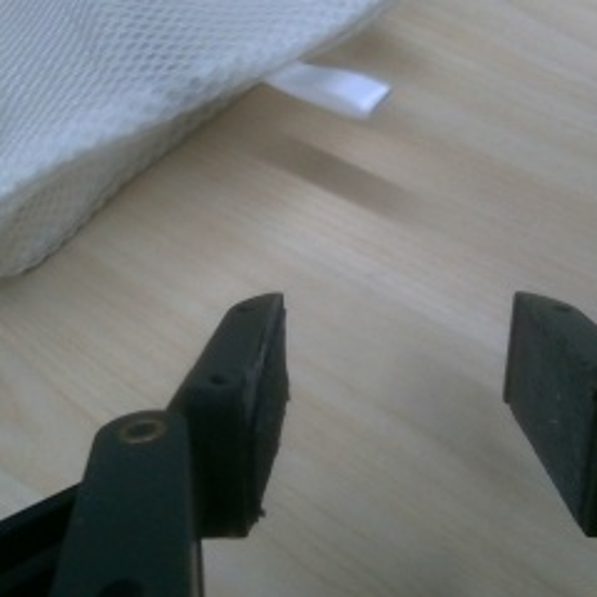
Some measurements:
How wide is the white strip, so I know how far to open the claw?
about 0.013 m
how far away is the white strip from the camera in this shot
about 0.163 m
